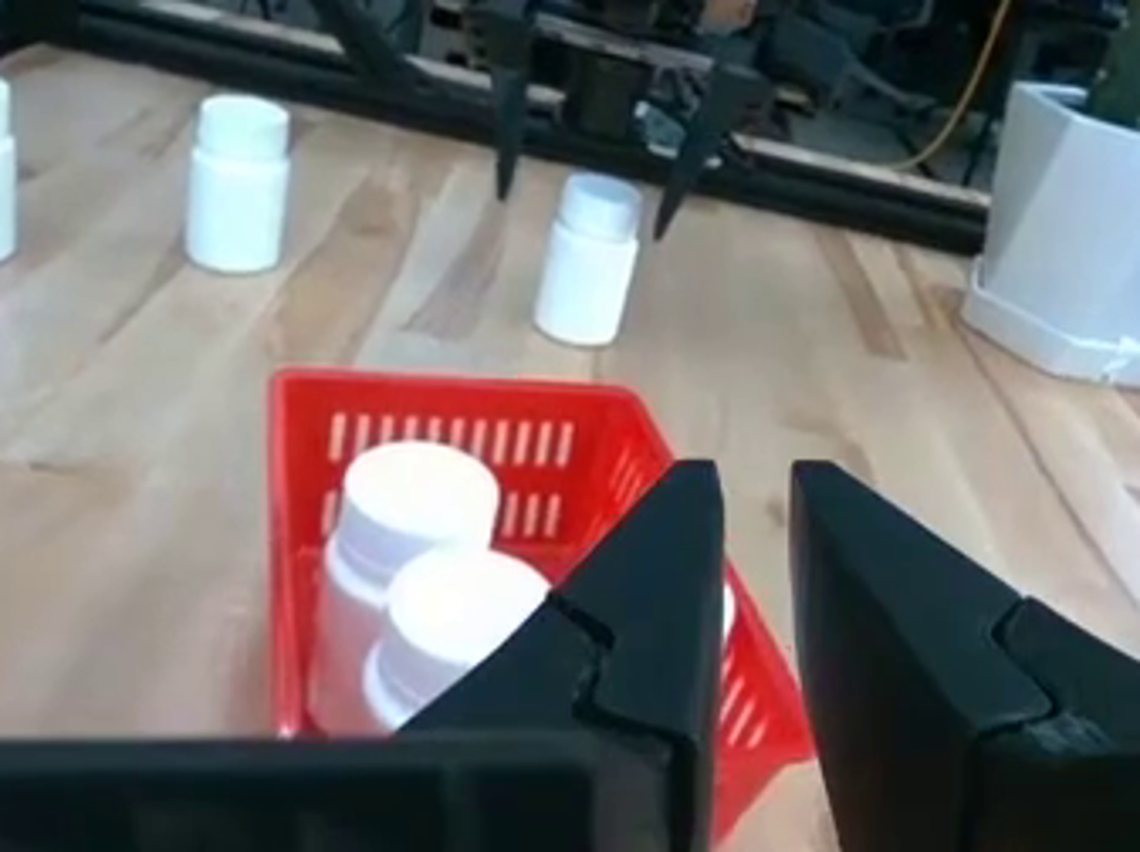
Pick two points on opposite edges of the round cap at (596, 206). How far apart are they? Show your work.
Physical span: about 3.7 cm
Opposite edges: (561, 201), (641, 214)
Span in pixels = sqrt((641 - 561)^2 + (214 - 201)^2) = 81 px
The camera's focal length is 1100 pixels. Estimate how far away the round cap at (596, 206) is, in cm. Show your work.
Distance = focal length * physical span / span in pixels = 1100 * 3.7 / 81 = 50.2 cm
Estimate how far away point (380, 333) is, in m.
0.478
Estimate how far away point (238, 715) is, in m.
0.280
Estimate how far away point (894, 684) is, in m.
0.075
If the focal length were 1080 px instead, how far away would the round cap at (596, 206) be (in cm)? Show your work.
Distance = focal length * physical span / span in pixels = 1080 * 3.7 / 81 = 49.3 cm
